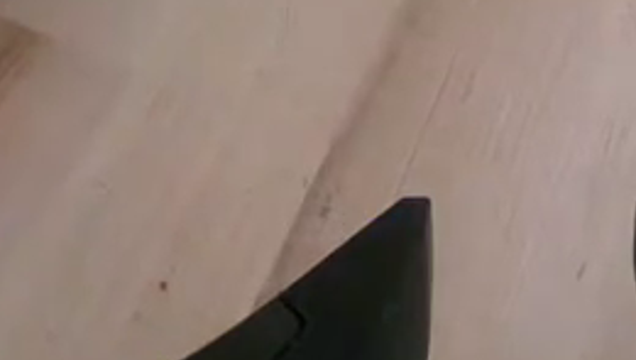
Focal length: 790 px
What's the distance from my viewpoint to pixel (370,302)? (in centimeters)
7.7 centimetres

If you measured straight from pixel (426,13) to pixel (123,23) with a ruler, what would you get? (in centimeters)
6.9 centimetres

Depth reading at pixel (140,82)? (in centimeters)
18.3 centimetres

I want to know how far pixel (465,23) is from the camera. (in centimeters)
18.2 centimetres

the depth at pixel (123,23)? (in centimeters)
18.8 centimetres

